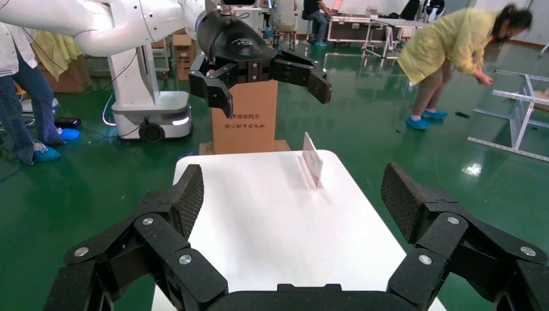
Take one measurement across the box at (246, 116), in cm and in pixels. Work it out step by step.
Real size: about 34.1 cm
Edge pixels: (212, 119), (275, 115)
Apparent size = sqrt((275 - 212)^2 + (119 - 115)^2) = 63 px
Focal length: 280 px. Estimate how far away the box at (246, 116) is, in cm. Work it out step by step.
Depth = focal length * real size / apparent size = 280 * 34.1 / 63 = 151.6 cm
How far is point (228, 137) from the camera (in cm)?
158.2
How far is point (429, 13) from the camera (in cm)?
507.2
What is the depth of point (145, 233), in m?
0.09
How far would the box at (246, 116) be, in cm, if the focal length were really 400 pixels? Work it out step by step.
Depth = focal length * real size / apparent size = 400 * 34.1 / 63 = 216.5 cm
